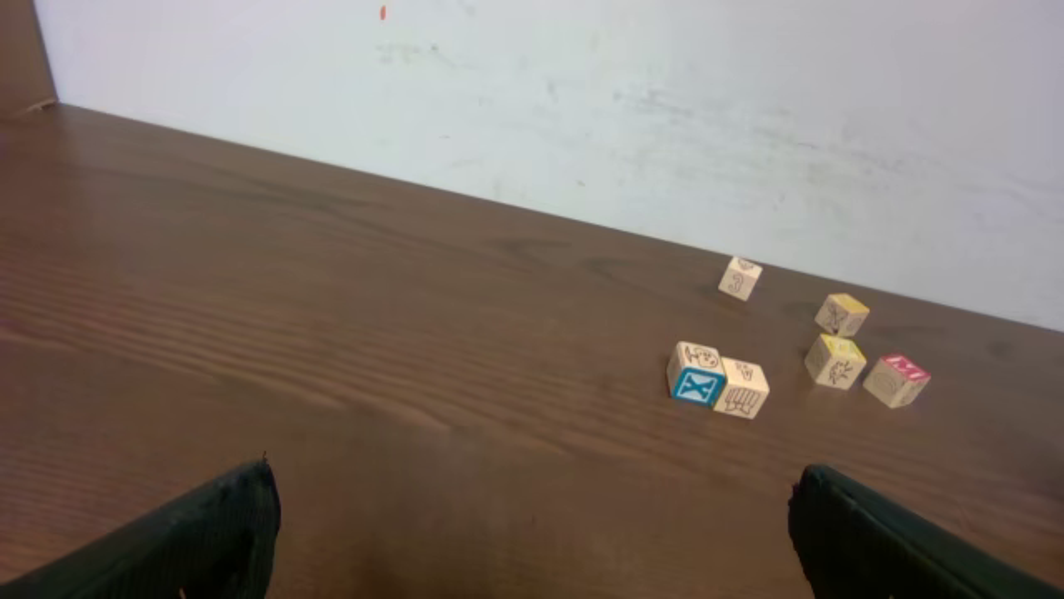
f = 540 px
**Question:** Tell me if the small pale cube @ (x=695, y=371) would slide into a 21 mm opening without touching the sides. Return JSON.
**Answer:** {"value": false}

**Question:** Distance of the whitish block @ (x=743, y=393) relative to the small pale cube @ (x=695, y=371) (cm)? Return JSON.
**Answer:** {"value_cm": 3.6}

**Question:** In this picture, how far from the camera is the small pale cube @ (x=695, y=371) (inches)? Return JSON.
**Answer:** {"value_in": 14.7}

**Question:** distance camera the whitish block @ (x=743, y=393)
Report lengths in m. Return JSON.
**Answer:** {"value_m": 0.372}

